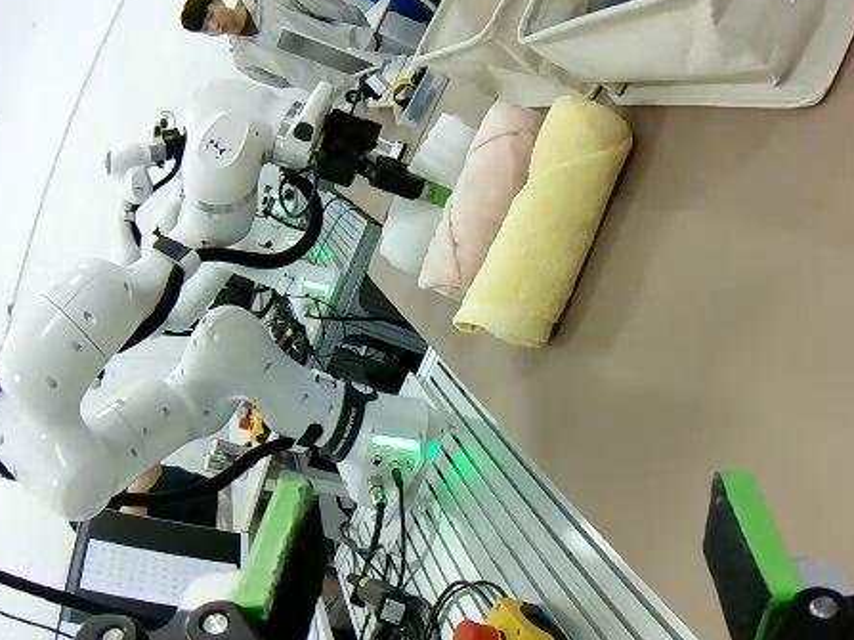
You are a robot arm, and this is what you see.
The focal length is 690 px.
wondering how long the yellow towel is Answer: 20.8 cm
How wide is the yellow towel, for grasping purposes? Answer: 7.2 cm
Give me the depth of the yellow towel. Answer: 55.9 cm
